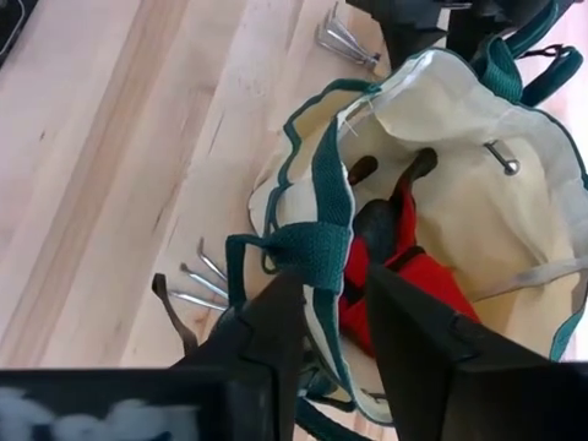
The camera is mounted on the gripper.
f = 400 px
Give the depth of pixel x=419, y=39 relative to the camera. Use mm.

278

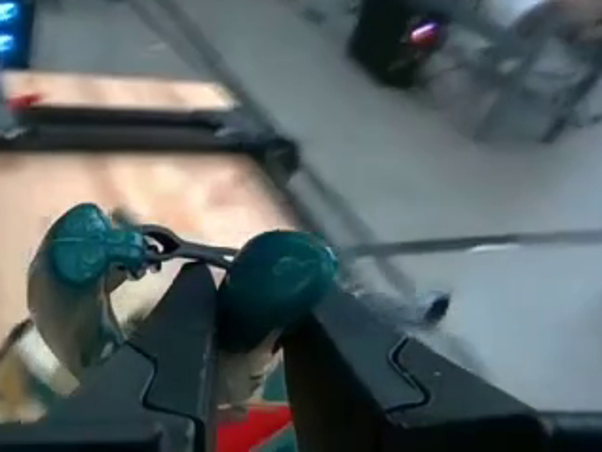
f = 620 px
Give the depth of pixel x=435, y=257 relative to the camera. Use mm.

2381

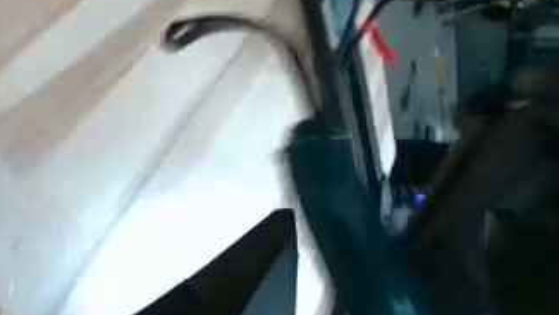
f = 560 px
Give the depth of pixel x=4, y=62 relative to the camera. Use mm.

232

